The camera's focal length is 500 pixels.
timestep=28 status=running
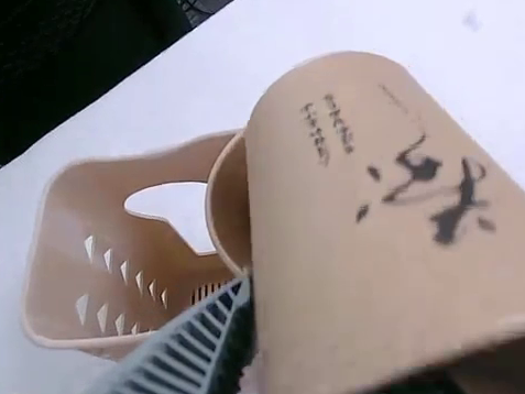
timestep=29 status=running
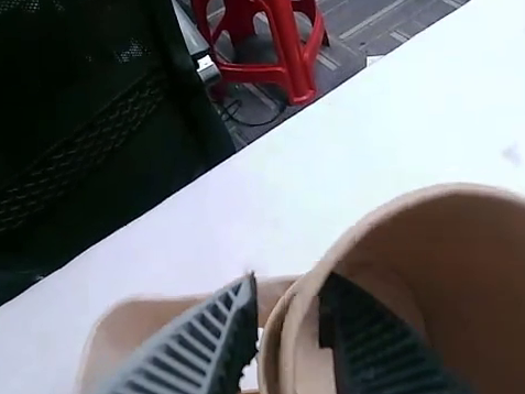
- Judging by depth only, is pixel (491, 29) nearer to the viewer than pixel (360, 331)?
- No.
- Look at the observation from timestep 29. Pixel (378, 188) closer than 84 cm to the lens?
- Yes.
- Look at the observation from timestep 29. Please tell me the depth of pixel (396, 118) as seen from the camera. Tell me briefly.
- It's 43.6 cm away.
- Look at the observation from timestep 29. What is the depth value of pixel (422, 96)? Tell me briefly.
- 44.5 cm.
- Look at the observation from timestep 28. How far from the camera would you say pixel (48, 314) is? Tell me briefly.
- Roughly 21.0 cm.
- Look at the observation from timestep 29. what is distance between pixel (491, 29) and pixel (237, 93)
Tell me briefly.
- Around 113.8 cm, point to point.
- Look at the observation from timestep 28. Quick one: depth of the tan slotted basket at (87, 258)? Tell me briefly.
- Its depth is about 23.2 cm.
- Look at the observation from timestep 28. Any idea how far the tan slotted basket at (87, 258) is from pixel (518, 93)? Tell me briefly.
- Roughly 31.0 cm in a straight line.
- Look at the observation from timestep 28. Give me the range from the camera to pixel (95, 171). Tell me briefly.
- 21.8 cm from the camera.
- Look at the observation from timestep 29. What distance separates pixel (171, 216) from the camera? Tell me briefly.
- Approximately 42.2 cm.
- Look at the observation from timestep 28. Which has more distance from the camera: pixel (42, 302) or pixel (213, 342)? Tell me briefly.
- Pixel (42, 302) is the farther one.
